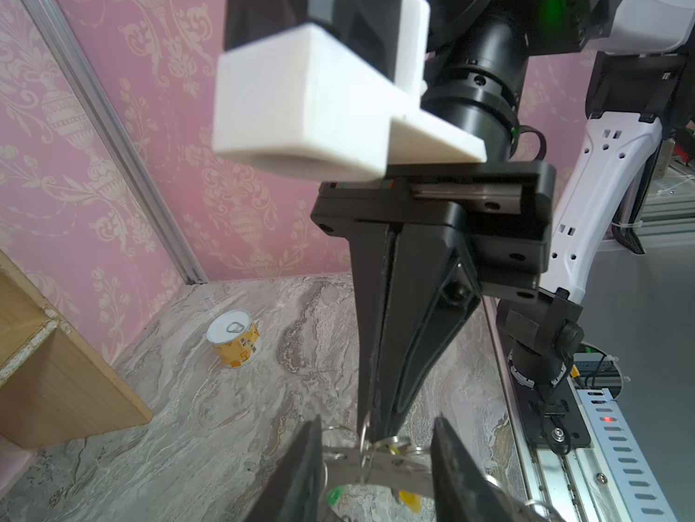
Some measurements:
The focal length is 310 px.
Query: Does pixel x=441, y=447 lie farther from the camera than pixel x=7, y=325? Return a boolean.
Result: false
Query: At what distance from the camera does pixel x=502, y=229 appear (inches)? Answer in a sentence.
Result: Pixel x=502, y=229 sits about 4.7in away.
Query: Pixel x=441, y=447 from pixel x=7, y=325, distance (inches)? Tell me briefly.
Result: Roughly 21.1in in a straight line.
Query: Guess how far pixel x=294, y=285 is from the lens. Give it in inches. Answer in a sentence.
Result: The depth is 28.8in.
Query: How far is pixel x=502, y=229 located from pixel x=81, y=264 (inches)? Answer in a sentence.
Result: I'd say 30.2in.
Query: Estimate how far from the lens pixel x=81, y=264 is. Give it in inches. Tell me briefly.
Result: Close to 25.2in.
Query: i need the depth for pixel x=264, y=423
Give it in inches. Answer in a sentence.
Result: The camera is 18.8in from pixel x=264, y=423.
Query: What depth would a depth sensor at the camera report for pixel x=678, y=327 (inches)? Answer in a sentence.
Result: Its depth is about 16.6in.
